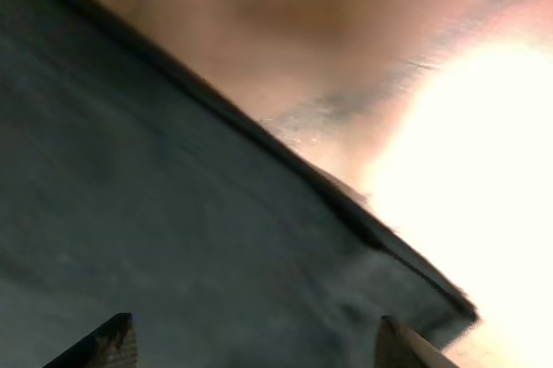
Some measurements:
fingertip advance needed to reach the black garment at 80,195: 4.8 cm
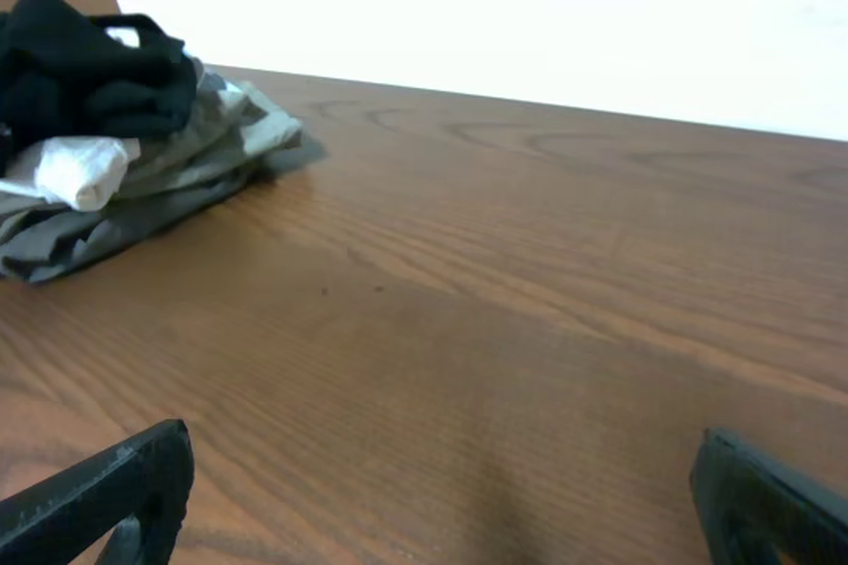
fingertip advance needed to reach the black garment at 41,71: 31.0 cm
